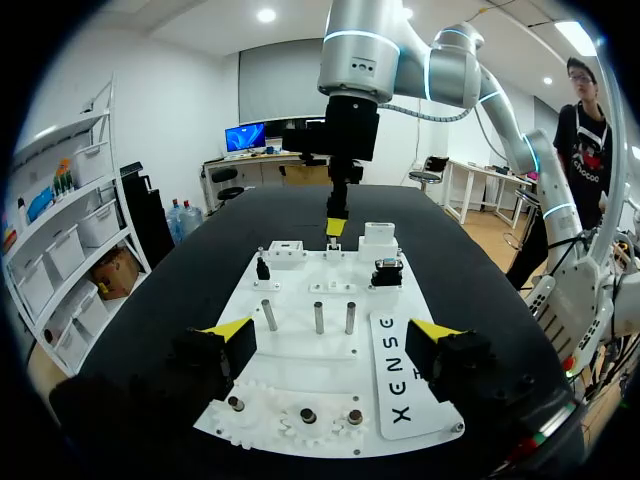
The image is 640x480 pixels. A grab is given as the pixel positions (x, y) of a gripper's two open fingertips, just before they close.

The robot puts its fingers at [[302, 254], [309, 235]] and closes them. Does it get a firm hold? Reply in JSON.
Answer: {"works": false, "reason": "finger_hits_object"}

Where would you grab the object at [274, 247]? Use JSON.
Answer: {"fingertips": [[262, 254], [314, 256]]}

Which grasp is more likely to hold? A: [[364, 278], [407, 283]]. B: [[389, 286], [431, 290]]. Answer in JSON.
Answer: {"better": "A", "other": "finger_hits_object"}

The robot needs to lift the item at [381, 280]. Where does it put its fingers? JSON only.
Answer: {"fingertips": [[361, 279], [409, 282]]}

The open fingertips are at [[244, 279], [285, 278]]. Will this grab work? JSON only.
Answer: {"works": true}

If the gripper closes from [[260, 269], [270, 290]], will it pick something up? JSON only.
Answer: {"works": true}

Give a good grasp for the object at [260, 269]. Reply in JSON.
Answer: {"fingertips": [[246, 279], [284, 278]]}

